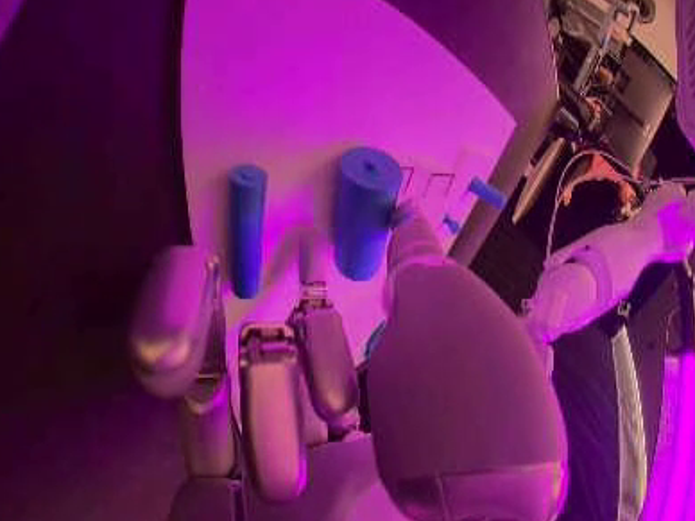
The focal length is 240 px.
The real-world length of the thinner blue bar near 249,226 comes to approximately 5 cm.
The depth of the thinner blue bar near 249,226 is 9 cm.
